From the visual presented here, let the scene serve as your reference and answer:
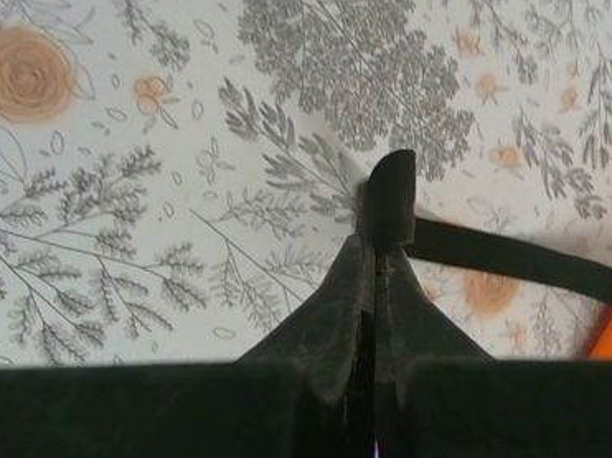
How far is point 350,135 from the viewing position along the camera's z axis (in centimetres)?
34.6

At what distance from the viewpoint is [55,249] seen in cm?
29.8

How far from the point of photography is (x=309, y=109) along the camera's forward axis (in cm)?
33.4

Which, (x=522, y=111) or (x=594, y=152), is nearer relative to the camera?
(x=522, y=111)

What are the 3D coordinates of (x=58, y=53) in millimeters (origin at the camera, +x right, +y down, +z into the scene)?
(-107, -77, 285)

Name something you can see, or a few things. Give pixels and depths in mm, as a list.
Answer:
- ribbon (574, 277): 419 mm

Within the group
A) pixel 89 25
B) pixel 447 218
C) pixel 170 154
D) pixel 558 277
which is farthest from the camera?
pixel 558 277

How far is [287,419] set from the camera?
0.132ft

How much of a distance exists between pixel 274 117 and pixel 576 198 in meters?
0.221

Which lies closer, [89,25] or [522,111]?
[89,25]

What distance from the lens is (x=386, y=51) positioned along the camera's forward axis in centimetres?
34.6

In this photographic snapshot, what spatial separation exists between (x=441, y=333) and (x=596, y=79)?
0.383 meters

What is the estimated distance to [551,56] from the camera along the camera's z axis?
39.3cm

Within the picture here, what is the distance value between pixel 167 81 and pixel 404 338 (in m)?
0.245

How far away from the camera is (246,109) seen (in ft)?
1.055

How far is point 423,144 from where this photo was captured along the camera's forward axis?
364 millimetres

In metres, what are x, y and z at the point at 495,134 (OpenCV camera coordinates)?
(0.116, -0.058, 0.384)

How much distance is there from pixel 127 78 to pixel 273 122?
0.072 meters
